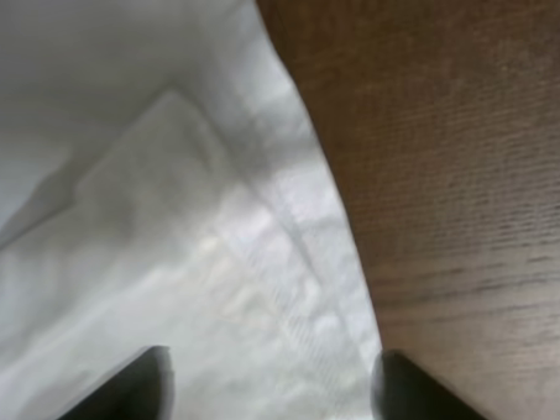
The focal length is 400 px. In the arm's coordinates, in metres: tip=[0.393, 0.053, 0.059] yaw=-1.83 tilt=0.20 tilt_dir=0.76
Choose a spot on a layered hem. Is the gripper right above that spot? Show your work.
Layered hem: pixel (252, 248)
Going straight down, the gripper lands at: (301, 254)
Error right in the image: about -0.020 m
Error up in the image: about 0.001 m
Image right, in the arm's axes = (cos(yaw), sin(yaw)) = (cos(-1.83), sin(-1.83)) = (-0.256, -0.967)
Image up, in the arm's axes = (-sin(yaw), cos(yaw)) = (0.967, -0.256)
Move = error right * image right + error up * image up = -0.020 * (-0.256, -0.967) + 0.001 * (0.967, -0.256) = (0.006, 0.019) m
Goal = tip + move = (0.393, 0.053) + (0.006, 0.019) = (0.399, 0.072) m
Distance to move = sqrt(0.006^2 + 0.019^2) = 0.01992 m
Lined up (within 0.02 m)? 0.01992 < 0.02, so yes
